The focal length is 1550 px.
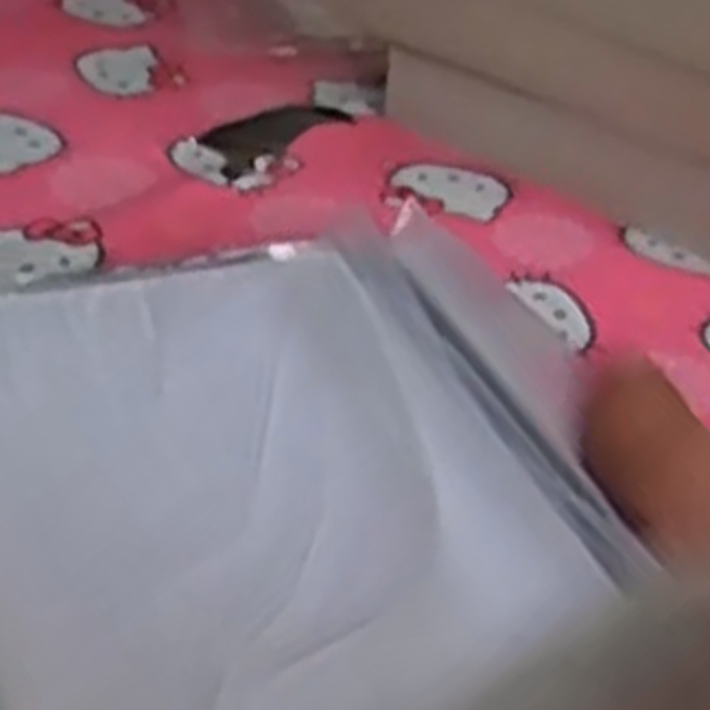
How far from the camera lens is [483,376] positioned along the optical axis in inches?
30.49

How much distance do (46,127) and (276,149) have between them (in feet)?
0.504

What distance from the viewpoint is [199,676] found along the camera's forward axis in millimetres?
609

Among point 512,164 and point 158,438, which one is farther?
point 512,164

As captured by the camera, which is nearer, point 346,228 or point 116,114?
point 346,228

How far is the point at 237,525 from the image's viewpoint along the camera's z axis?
2.225 ft

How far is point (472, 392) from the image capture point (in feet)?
2.476

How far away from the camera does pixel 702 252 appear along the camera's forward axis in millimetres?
993

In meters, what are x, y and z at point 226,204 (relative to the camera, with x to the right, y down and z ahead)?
(-0.082, -0.096, 0.989)

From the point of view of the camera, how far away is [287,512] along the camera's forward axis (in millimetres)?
688

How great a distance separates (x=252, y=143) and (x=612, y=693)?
87.1 centimetres

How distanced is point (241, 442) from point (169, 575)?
9.4 centimetres

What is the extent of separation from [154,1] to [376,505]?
691 mm

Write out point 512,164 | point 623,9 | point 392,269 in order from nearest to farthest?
1. point 392,269
2. point 623,9
3. point 512,164

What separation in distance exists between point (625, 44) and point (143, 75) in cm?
36.9

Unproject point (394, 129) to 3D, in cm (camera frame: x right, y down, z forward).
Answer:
(2.8, -16.0, 109.2)

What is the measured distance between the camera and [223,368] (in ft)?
2.545

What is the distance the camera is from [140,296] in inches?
32.72

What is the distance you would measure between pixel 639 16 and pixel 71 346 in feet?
1.332

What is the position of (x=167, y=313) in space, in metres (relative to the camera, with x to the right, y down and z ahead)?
(-0.097, -0.022, 0.815)

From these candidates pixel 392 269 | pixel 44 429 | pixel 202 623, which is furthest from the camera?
pixel 392 269

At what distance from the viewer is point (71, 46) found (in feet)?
3.849

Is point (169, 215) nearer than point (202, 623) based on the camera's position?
No
